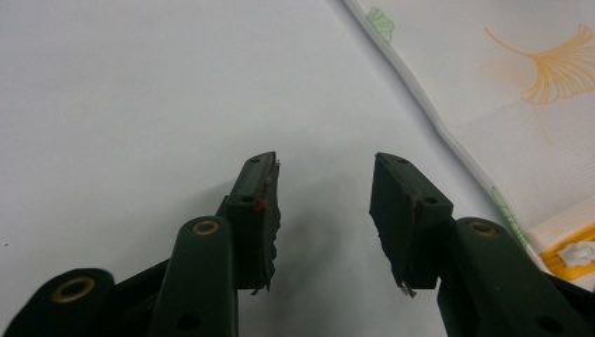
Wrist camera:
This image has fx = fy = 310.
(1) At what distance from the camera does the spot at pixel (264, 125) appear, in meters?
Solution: 0.147 m.
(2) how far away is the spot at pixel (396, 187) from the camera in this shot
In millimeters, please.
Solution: 84 mm.
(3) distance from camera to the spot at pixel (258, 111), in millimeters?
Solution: 151 mm.
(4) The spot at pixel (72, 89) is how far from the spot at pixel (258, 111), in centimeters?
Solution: 9.4 cm.
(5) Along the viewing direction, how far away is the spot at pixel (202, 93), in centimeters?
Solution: 15.4 cm.
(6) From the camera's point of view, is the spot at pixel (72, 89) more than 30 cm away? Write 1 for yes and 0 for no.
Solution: 0
